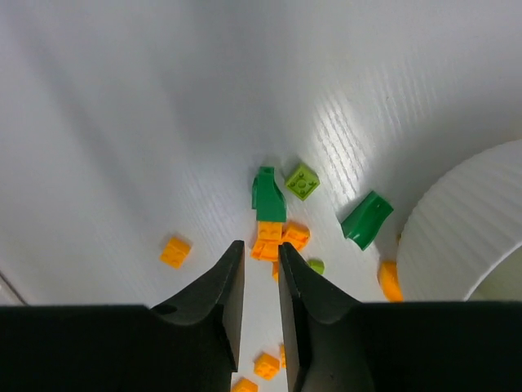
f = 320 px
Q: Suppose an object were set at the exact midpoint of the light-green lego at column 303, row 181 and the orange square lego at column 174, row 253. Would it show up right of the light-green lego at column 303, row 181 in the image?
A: no
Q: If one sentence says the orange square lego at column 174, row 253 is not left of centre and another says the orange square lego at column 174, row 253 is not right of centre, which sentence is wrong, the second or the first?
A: the first
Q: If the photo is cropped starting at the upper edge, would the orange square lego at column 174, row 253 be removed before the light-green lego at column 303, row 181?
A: no
